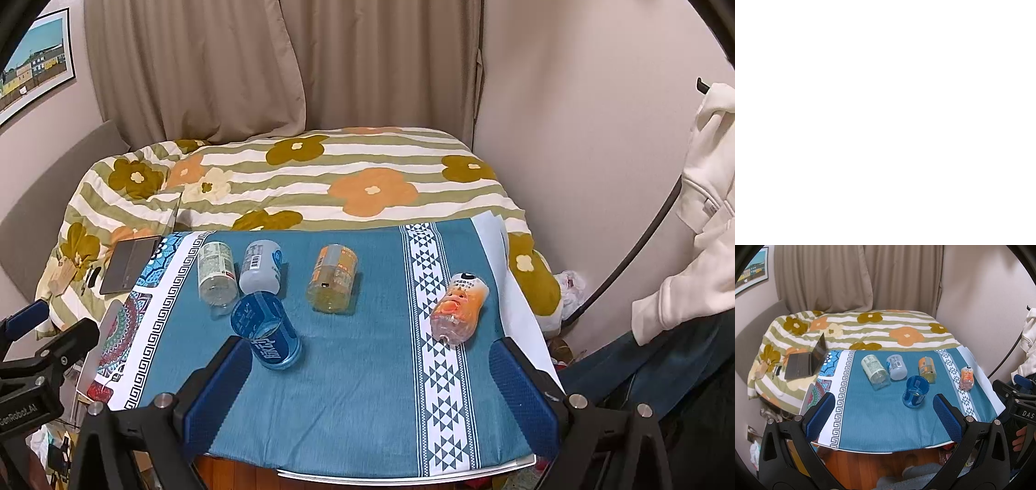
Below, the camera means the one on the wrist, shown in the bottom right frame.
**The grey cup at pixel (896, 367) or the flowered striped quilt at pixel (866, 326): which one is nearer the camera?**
grey cup

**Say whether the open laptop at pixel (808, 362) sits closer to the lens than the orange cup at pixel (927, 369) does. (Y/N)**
N

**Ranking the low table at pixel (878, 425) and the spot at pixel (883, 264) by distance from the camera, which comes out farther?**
spot at pixel (883, 264)

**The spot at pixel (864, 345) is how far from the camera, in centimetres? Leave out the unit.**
84.9

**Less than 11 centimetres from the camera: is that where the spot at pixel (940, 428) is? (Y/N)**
N

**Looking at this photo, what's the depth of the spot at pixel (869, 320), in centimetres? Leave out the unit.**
108.4

